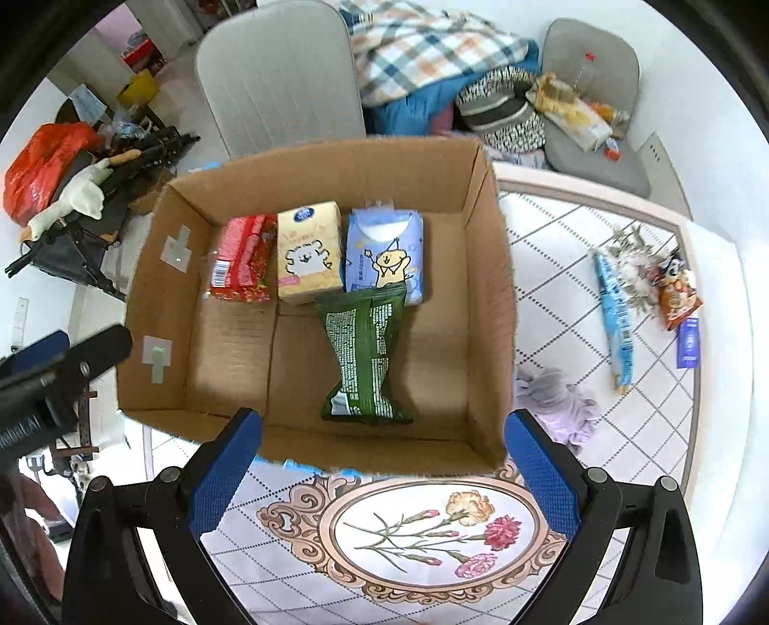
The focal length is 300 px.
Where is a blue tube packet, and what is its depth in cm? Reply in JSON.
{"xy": [613, 312], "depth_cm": 26.5}
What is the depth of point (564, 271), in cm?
29.5
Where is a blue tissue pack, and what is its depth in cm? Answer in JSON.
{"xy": [386, 254], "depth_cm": 27.9}
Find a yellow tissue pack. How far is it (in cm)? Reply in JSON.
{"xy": [306, 250], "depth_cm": 27.3}
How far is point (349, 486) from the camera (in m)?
0.281
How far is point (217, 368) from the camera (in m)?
0.306
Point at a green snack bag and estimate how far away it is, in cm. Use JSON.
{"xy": [363, 356], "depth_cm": 23.8}
